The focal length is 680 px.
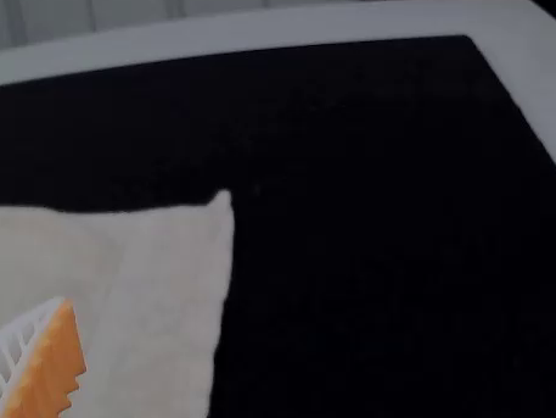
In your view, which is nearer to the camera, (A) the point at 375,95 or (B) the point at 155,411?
(B) the point at 155,411

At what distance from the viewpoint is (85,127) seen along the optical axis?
693mm

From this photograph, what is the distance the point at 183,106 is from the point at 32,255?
283mm

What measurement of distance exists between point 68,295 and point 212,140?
9.44 inches

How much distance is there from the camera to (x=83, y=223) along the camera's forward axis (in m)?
0.510

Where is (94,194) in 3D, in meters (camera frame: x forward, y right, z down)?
(0.560, -0.158, -0.012)

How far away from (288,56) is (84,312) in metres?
0.485

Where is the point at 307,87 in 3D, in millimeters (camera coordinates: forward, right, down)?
(717, 31, -131)

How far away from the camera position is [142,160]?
608 mm

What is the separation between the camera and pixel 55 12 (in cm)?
351.8

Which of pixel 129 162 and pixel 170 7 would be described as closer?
pixel 129 162

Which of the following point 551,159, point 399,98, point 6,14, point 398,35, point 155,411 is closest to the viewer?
point 155,411

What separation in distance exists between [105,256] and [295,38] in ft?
1.750

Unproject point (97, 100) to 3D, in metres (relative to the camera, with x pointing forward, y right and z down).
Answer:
(0.756, -0.213, -0.127)

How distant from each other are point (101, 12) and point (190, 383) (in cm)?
351.0

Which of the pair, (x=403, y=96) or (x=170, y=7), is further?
(x=170, y=7)

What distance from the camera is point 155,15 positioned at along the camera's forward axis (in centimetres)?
352.0

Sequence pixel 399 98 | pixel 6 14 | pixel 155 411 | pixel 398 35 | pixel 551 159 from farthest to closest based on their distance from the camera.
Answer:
pixel 6 14 > pixel 398 35 > pixel 399 98 > pixel 551 159 > pixel 155 411

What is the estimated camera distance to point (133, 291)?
43.7 centimetres

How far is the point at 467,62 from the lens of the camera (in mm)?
744

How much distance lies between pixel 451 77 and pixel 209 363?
1.538 ft

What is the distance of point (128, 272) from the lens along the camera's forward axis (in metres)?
0.456

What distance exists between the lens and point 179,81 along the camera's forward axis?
2.550 feet
